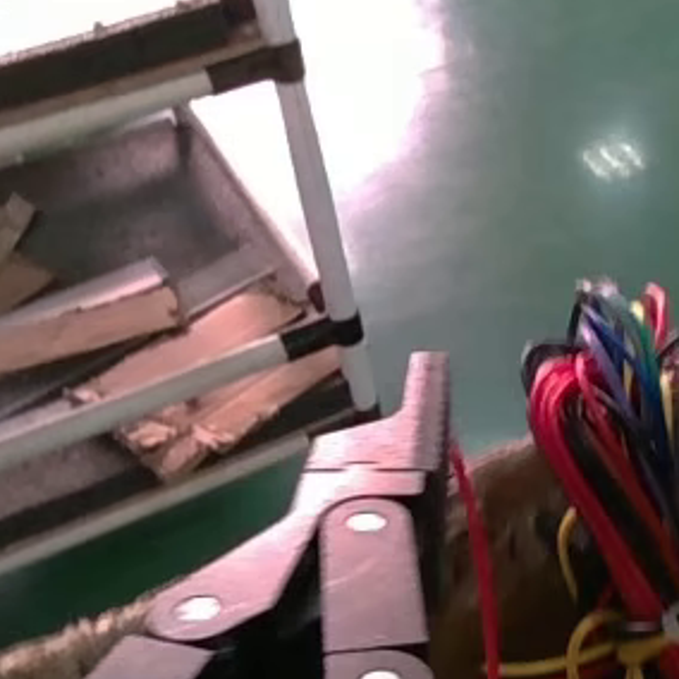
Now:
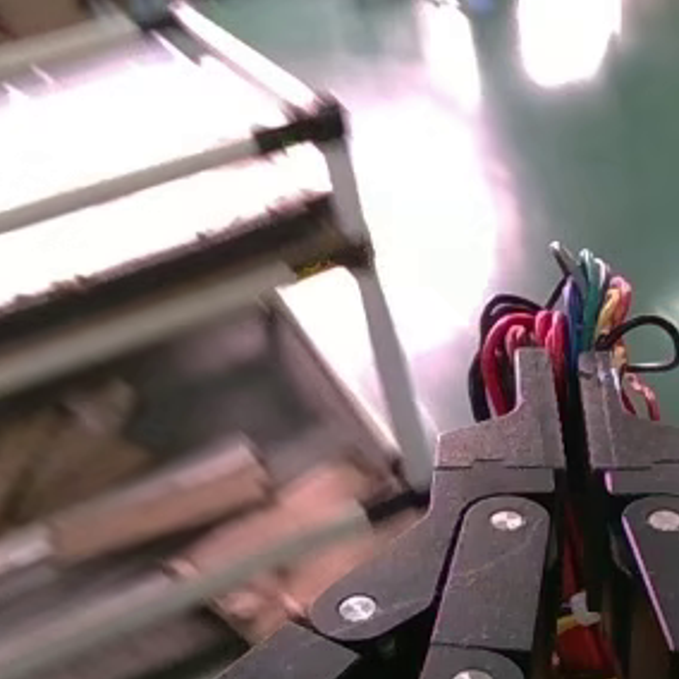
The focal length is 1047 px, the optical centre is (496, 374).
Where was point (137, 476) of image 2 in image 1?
[36, 297]
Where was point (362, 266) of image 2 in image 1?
[288, 81]
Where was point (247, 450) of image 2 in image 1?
[156, 274]
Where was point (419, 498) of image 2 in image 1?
[340, 340]
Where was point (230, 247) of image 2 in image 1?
[135, 45]
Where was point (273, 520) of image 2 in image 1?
[185, 350]
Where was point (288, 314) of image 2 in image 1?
[201, 129]
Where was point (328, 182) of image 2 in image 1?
out of view
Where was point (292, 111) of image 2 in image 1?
out of view
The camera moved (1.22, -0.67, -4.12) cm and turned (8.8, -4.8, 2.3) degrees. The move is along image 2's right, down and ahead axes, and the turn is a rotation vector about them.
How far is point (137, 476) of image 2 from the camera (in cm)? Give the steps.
Same point in image 1: (36, 297)
Lens distortion: small
With the camera's turn undone = (36, 297) rotated by (-8.8, 4.8, -2.3) degrees = (137, 474)
Disparity in y = 474 − 476 = -2 px, too small to triangulate
Estimated depth ≈ 127.5 cm
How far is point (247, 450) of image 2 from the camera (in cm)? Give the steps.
Same point in image 1: (156, 274)
Lens distortion: small
With the camera's turn undone = (156, 274) rotated by (-8.8, 4.8, -2.3) degrees = (251, 447)
Disparity in x = 251 − 247 = 4 px, too small to triangulate
Estimated depth ≈ 126.2 cm
